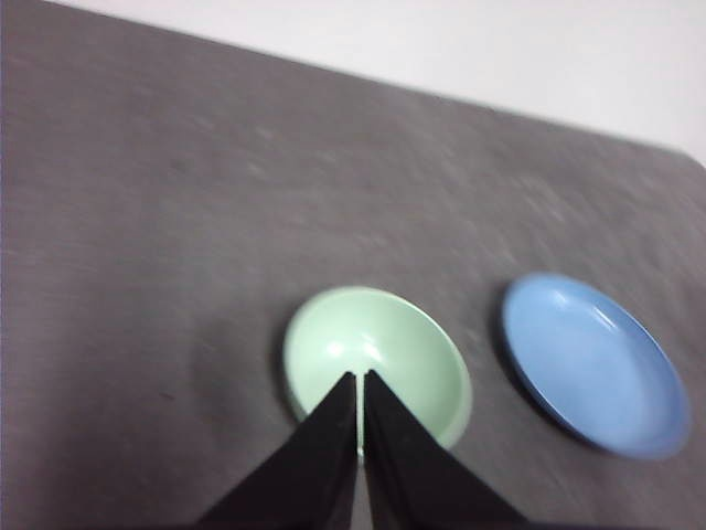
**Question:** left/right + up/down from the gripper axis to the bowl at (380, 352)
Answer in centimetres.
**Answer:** The in-plane displacement from the gripper axis to the bowl at (380, 352) amounts to 1.4 centimeters right and 13.6 centimeters down.

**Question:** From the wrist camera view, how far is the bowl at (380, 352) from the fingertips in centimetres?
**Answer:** Measured from the fingertips, the bowl at (380, 352) is 28.3 centimeters away.

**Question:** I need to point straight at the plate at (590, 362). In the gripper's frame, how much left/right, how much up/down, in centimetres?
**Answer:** To center the plate at (590, 362) on the tool axis, the gripper moves 22.9 centimeters right and 19.7 centimeters down.

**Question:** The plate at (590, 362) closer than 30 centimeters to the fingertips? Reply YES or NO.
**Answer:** NO

